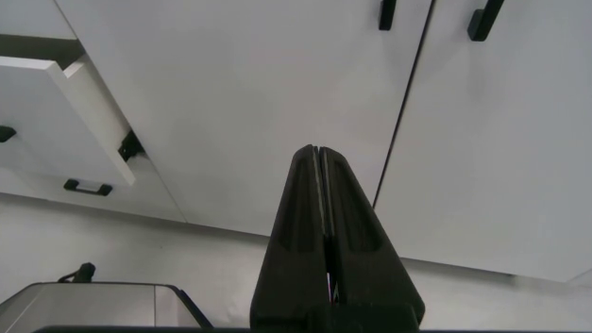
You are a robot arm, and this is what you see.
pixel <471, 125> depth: 37.2 cm
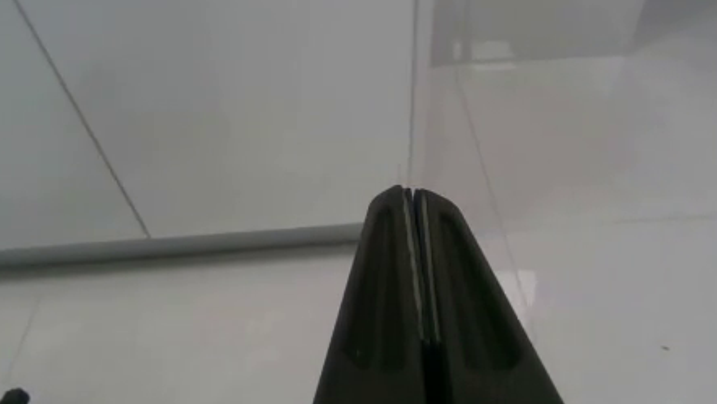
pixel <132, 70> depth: 57.9 cm
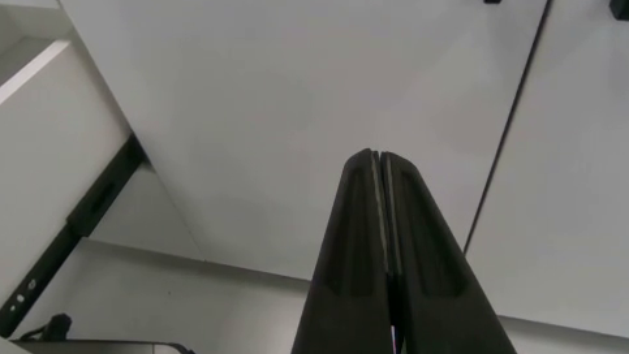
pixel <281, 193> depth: 51.1 cm
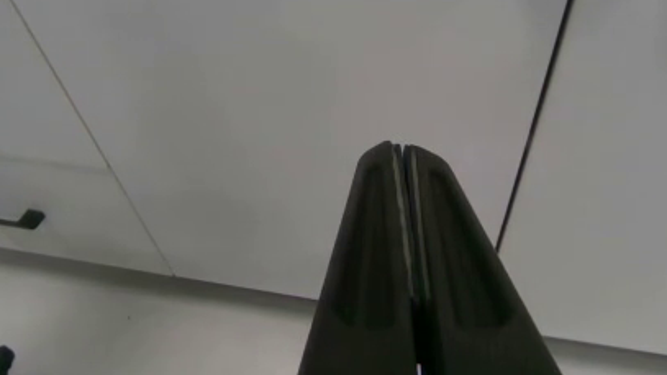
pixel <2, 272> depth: 83.6 cm
